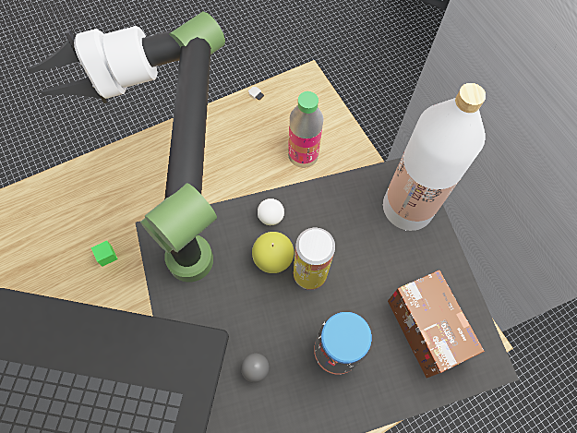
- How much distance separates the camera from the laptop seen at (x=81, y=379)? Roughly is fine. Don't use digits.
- Seven hundred twenty-seven millimetres.
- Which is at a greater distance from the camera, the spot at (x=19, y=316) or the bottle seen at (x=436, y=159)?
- The spot at (x=19, y=316).
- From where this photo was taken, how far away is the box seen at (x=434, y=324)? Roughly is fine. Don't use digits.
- Seven hundred millimetres.
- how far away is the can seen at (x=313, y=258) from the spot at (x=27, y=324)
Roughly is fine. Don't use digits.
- Four hundred twenty-six millimetres.
